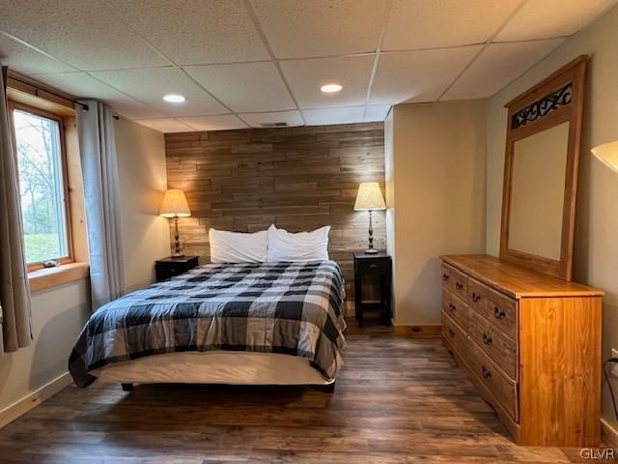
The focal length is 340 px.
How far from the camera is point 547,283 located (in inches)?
76.7

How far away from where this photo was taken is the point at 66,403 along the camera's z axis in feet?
7.91

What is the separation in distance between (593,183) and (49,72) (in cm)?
343

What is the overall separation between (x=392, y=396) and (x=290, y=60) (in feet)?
7.67

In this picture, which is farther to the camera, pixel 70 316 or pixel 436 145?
pixel 436 145

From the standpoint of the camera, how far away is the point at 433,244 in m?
3.42

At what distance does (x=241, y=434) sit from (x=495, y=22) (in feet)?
8.82

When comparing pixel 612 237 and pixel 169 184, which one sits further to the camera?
pixel 169 184

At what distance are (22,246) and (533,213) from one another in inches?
134

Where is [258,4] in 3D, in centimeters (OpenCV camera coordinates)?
(-24, -107, 162)

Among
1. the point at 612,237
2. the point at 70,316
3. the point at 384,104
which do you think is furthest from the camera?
the point at 384,104

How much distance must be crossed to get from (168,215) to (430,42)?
3.25 meters

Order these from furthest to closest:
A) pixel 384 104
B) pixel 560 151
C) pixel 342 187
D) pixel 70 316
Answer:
pixel 342 187
pixel 384 104
pixel 70 316
pixel 560 151

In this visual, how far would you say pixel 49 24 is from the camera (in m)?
1.75

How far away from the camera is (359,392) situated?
240 centimetres

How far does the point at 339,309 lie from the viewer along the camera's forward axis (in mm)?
2891

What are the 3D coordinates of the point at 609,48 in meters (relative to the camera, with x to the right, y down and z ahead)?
(1.54, -0.94, 1.76)

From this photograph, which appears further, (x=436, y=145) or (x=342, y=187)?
(x=342, y=187)

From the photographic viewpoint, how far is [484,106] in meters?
3.27

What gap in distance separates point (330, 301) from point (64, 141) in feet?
8.74

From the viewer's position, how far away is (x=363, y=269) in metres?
3.68

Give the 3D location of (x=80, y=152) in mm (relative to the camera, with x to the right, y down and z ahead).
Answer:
(-1913, -667, 2885)

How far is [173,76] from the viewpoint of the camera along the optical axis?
245 centimetres
